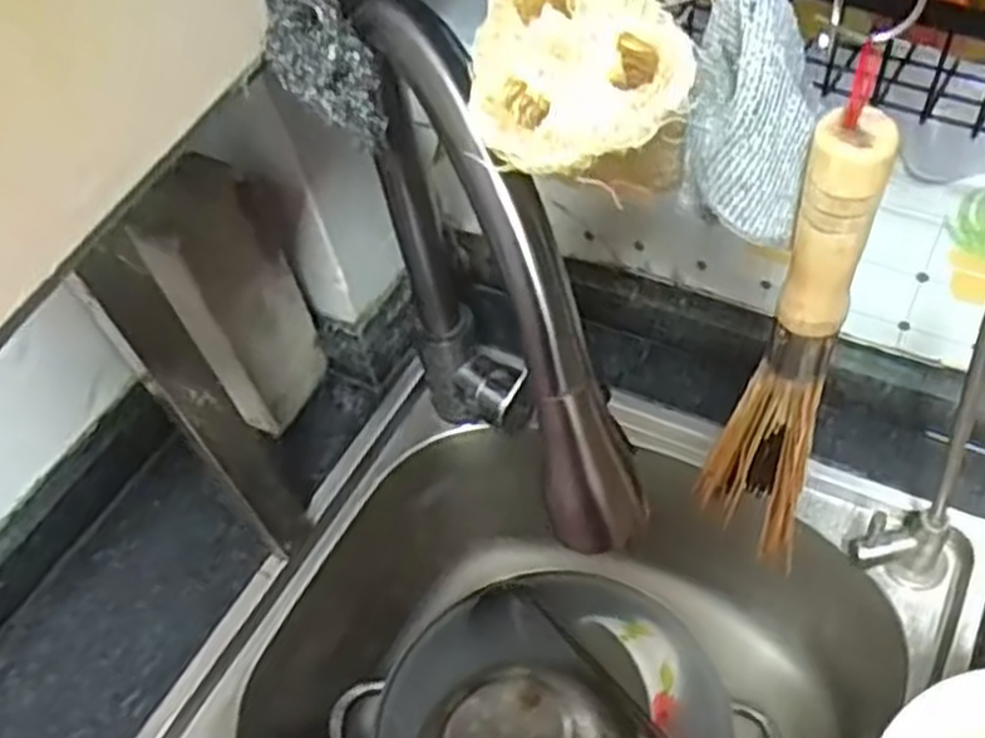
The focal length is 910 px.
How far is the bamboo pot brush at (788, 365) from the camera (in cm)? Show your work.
Edges: (880, 111), (760, 553)
Real span across the view ≈ 20.6 cm
Span in pixels = √((880 − 760)² + (553 − 111)²) = 458 px
Depth = focal length × real span / span in pixels = 910 × 20.6 / 458 = 40.9 cm
